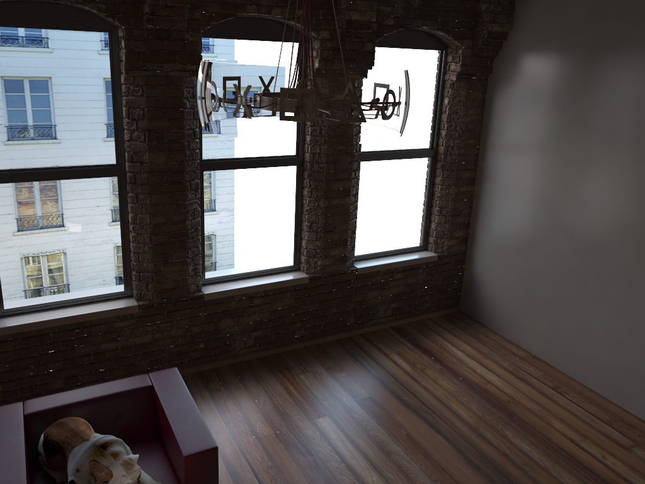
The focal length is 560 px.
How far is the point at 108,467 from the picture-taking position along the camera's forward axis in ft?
9.06

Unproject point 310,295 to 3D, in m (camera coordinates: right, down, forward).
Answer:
(-0.11, 0.72, 5.02)

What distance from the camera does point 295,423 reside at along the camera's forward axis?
160 inches

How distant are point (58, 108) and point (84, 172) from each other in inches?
18.4

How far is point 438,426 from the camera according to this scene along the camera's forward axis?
4.10 metres

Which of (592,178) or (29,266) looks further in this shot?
(592,178)

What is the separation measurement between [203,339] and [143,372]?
523 millimetres

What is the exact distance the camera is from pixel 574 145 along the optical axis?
4.58 metres

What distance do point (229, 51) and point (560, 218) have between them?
307 centimetres

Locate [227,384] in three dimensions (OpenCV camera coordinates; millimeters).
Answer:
(-763, 1356, 4492)

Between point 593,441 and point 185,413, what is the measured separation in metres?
2.90

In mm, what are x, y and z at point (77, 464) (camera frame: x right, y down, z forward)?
(-1230, 1242, 2798)

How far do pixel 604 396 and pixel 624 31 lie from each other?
287cm

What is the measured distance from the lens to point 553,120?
4737 mm

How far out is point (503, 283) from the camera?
17.8ft

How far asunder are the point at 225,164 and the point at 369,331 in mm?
2201

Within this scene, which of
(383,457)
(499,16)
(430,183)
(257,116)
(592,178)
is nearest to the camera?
(257,116)

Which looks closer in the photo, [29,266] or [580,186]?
[29,266]

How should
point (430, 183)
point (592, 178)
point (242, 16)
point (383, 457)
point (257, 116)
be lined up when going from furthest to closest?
point (430, 183) > point (592, 178) > point (242, 16) > point (383, 457) > point (257, 116)

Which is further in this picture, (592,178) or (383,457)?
(592,178)

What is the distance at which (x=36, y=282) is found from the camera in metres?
4.04

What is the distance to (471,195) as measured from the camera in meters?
5.64

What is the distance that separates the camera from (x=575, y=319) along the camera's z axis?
4.74 meters
